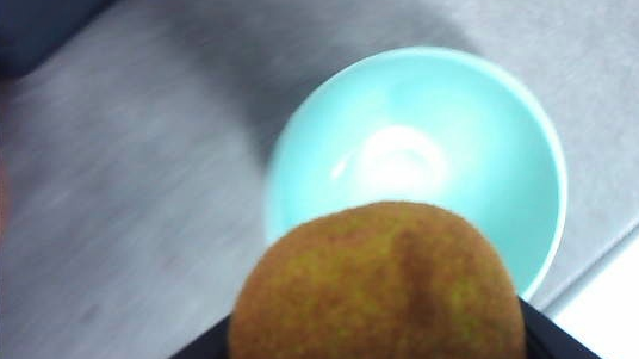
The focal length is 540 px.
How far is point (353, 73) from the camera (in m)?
0.219
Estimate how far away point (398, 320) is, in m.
0.082
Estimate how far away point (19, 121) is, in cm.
25.1
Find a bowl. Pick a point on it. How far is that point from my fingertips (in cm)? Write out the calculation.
Where the fingertips would meet: at (388, 311), depth ≈ 12.3 cm
Bowl: at (432, 125), depth ≈ 26.5 cm
Forward = object depth - fingertip depth = 26.5 - 12.3 = 14.2 cm
Right of the fingertips ≈ 2.2 cm
Down from the fingertips ≈ -5.7 cm
Total distance = √(forward² + right² + down²) = √(14.2² + 2.2² + (-5.7)²) = 15.5 cm
